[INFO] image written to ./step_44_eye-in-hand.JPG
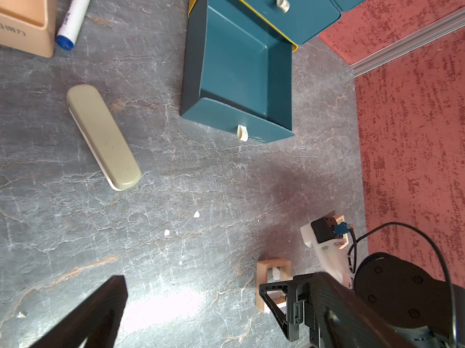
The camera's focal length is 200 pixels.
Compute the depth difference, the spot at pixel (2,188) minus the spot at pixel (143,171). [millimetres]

Approximately -79 mm.

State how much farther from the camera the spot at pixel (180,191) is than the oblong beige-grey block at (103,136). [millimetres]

Approximately 87 mm.

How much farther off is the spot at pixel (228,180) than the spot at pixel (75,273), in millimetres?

Approximately 136 mm.

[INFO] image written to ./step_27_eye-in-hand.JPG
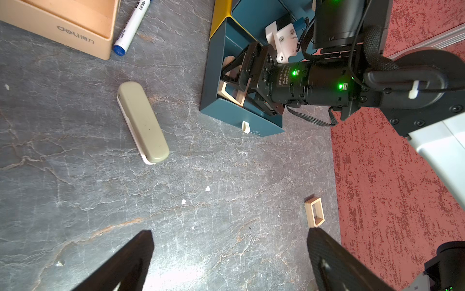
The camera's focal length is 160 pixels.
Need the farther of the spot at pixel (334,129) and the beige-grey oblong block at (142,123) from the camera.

The spot at pixel (334,129).

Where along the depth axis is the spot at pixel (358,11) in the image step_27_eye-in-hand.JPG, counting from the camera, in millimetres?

Approximately 167 mm.

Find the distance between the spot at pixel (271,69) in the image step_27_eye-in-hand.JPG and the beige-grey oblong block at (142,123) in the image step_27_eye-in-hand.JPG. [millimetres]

Approximately 196 mm.

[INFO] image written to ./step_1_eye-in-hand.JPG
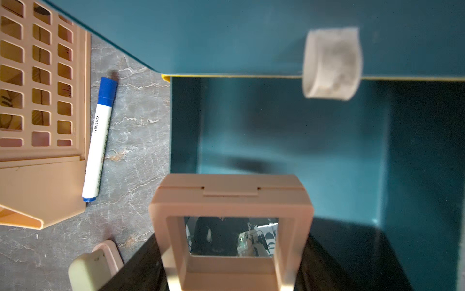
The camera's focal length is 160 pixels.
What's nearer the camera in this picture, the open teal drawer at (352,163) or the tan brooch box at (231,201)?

The tan brooch box.

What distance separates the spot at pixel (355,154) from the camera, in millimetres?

Approximately 151 mm.

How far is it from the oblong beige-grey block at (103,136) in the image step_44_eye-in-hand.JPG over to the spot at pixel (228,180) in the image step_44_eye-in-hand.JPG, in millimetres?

Approximately 190 mm.

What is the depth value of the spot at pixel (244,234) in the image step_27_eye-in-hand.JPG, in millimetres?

Approximately 334 mm.

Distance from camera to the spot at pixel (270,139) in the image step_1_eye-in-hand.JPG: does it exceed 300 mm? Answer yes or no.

No.

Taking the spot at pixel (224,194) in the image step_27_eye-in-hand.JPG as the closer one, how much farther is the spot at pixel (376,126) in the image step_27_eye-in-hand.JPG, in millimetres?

Approximately 330 mm.

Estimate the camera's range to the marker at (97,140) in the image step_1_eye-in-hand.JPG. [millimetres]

Approximately 199 mm.

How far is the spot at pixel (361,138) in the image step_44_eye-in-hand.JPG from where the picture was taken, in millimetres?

Approximately 741 mm.

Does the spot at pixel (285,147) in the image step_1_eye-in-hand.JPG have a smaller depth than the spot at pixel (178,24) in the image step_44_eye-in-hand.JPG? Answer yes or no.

Yes.

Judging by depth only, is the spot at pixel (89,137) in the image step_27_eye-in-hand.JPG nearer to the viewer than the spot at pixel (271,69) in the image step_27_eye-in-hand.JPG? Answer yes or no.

Yes.

